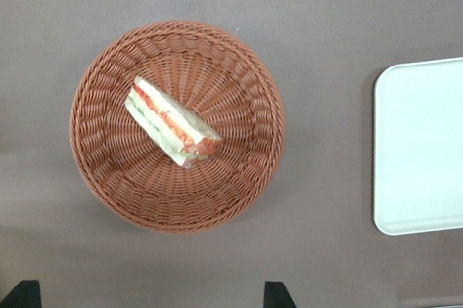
vertical aim offset for the basket at pixel (x=195, y=62), gripper frame - up 13.4 centimetres
the basket at pixel (x=195, y=62) offset from gripper (L/R) - right 3.1 centimetres
the basket at pixel (x=195, y=62) distance along gripper axis - 40.0 centimetres
